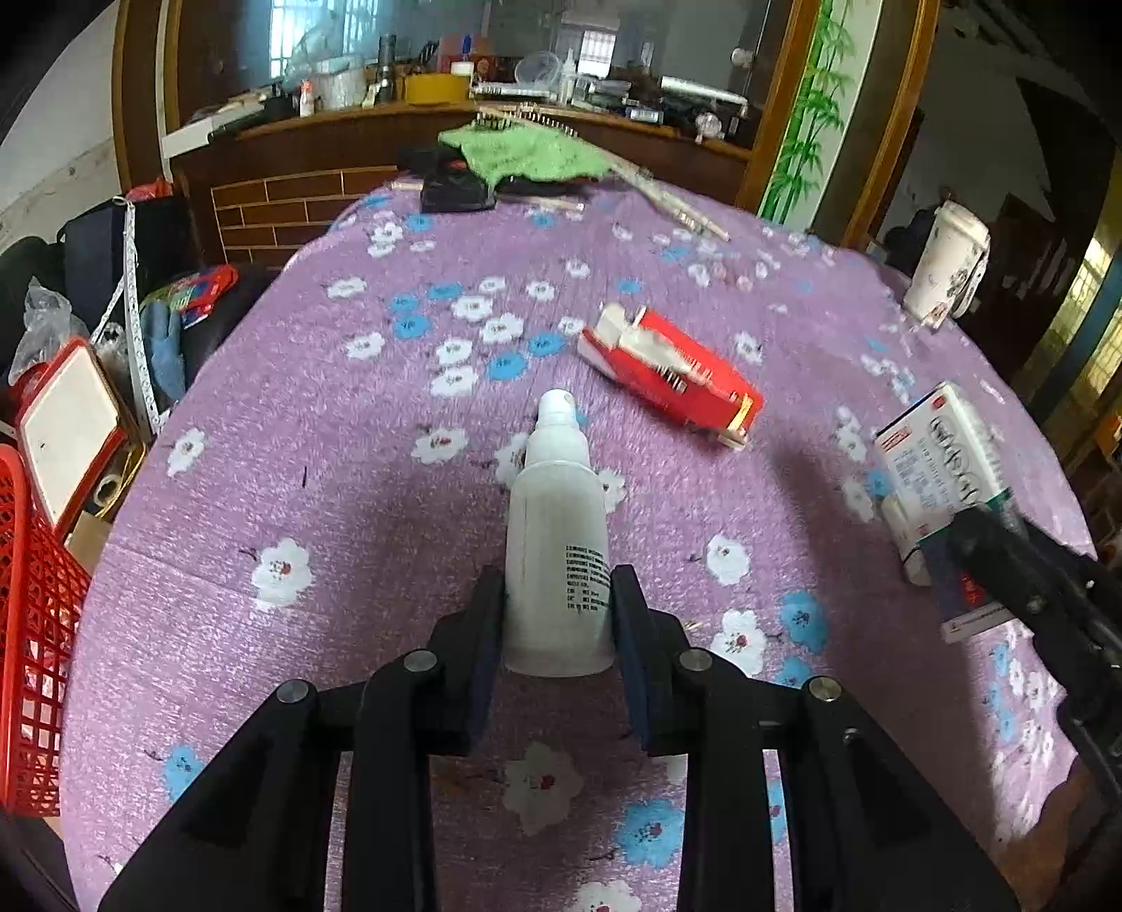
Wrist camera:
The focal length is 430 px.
Provide the 3D position vector of the white spray bottle in the camera's frame, axes x forward, y right, z down, in cm.
(11.4, 0.0, 1.8)
